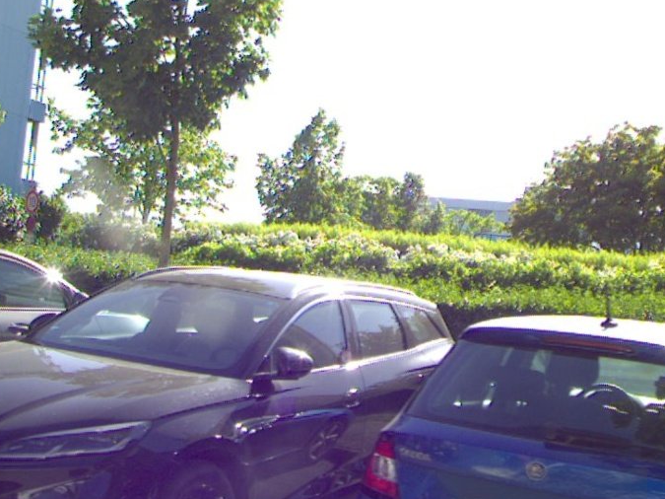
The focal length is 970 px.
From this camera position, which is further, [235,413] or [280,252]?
[280,252]

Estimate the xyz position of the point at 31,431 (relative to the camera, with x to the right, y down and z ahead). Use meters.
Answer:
(-1.26, 0.73, 3.99)

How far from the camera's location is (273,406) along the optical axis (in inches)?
190

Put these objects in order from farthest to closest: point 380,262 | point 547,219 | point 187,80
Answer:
point 547,219
point 380,262
point 187,80

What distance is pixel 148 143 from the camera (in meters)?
11.0

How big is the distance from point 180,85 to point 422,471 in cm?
859

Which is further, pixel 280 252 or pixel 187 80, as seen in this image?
pixel 280 252

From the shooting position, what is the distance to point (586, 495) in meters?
3.15

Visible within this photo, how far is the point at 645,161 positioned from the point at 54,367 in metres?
26.0

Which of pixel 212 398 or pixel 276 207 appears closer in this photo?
pixel 212 398

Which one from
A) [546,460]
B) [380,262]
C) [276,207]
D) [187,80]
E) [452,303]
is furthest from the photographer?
[276,207]

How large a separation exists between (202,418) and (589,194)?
25.1 metres

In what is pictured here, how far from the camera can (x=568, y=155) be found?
2925 centimetres

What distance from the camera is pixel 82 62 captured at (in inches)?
425

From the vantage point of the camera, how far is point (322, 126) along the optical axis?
35033 millimetres

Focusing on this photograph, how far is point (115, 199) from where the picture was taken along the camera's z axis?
1018 inches

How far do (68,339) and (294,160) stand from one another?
30.4 metres

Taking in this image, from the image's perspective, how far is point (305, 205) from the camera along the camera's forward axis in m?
33.9

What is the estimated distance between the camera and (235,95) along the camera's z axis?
11.7m

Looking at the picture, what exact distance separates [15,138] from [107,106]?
36.6 m

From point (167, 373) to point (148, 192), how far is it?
71.9ft

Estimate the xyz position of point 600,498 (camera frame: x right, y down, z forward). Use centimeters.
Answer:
(87, 78, 313)

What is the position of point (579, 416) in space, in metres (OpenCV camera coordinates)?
(0.88, 0.57, 3.43)
